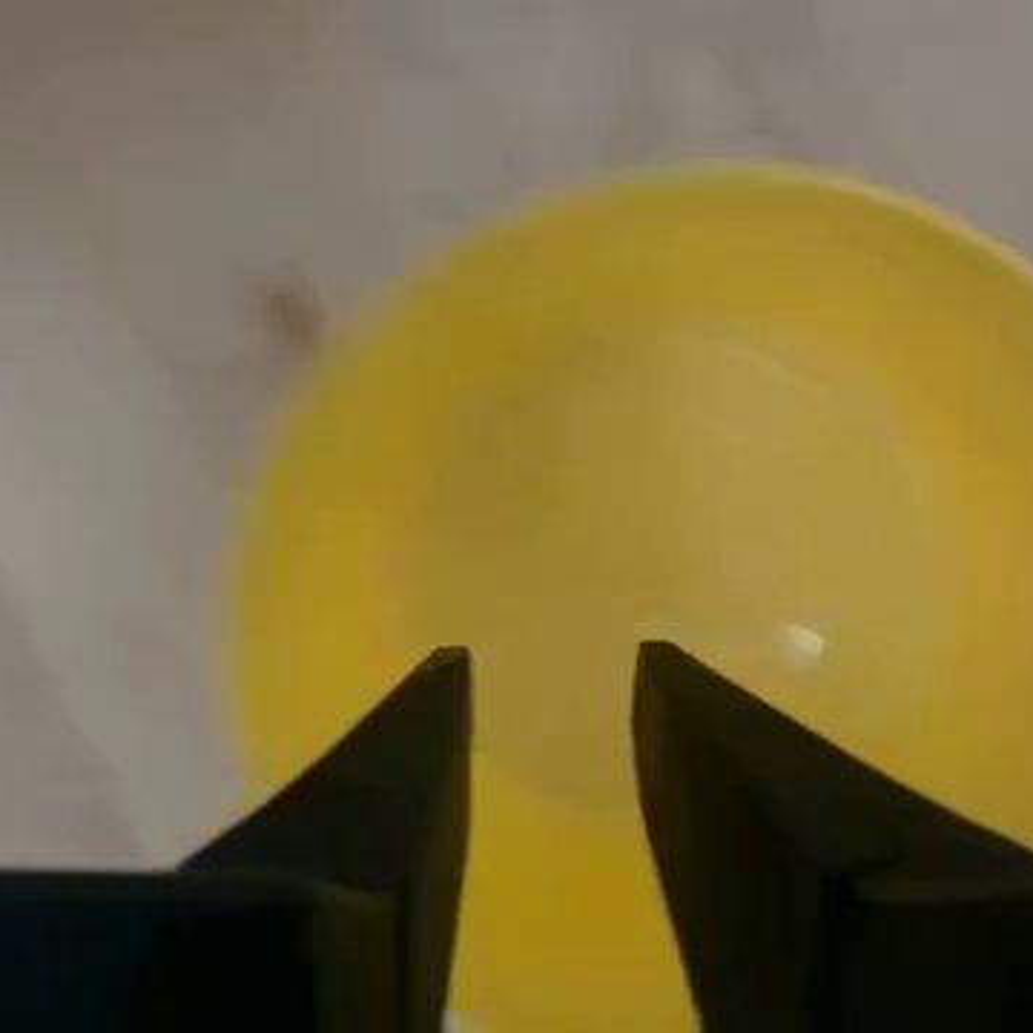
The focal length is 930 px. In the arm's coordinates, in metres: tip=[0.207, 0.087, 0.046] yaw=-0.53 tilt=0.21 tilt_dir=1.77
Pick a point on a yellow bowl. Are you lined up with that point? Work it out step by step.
Yellow bowl: pixel (724, 546)
Going straight down, the gripper lands at: (561, 573)
Gap right in the picture: about 0.027 m
Gap up in the picture: about 0.005 m
Picture right, in the arm's axes = (cos(yaw), sin(yaw)) = (cos(-0.53), sin(-0.53)) = (0.863, -0.506)
Picture up, in the arm's axes = (-sin(yaw), cos(yaw)) = (0.506, 0.863)
Move = gap right * picture right + gap up * picture up = 0.027 * (0.863, -0.506) + 0.005 * (0.506, 0.863) = (0.026, -0.009) m
New position = tip + move = (0.207, 0.087) + (0.026, -0.009) = (0.233, 0.078) m
Length of the move = sqrt(0.026^2 + (-0.009)^2) = 0.028 m
Lined up (within 0.02 m)? 0.028 >= 0.02, so no
